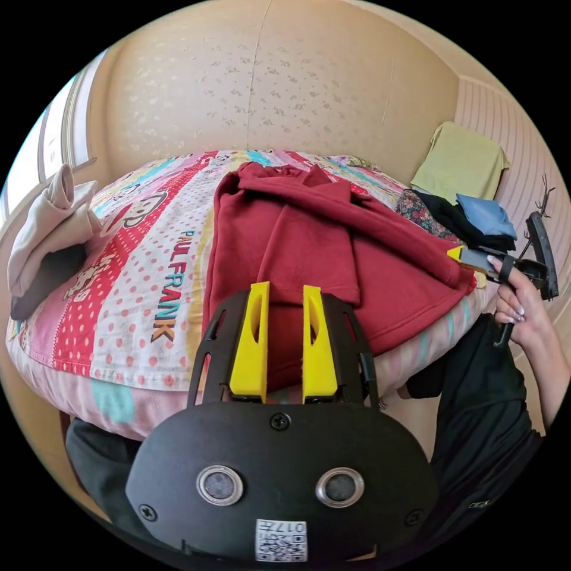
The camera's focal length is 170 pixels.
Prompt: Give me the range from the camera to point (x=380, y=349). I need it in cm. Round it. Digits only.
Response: 15

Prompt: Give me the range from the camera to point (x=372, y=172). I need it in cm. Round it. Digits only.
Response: 115

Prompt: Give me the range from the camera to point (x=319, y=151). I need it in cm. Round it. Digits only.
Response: 126

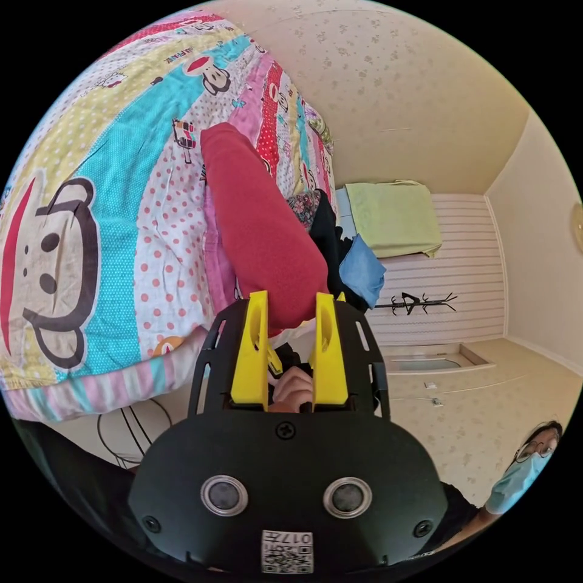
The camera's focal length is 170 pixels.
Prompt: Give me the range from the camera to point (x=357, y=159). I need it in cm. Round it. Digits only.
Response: 147

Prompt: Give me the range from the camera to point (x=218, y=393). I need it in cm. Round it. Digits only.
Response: 6

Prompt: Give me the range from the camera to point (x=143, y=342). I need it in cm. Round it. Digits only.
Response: 15

